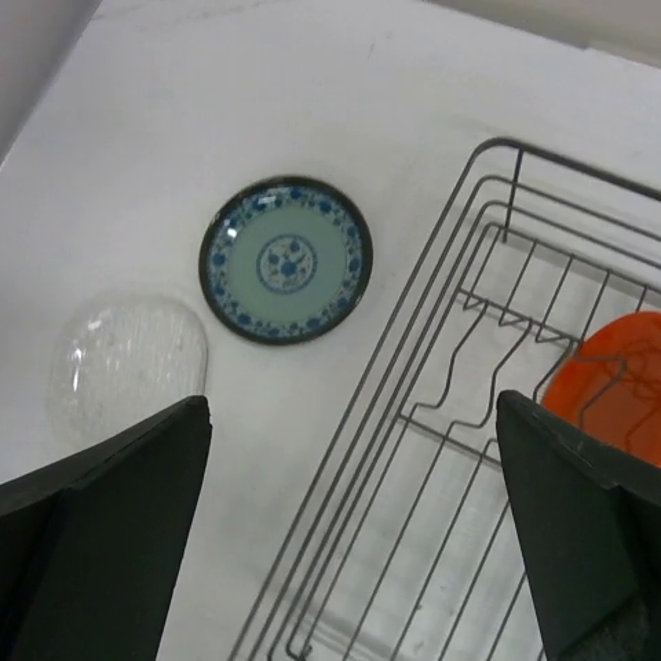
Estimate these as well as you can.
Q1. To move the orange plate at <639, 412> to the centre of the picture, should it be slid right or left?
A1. left

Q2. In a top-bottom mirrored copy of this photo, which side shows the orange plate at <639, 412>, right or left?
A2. right

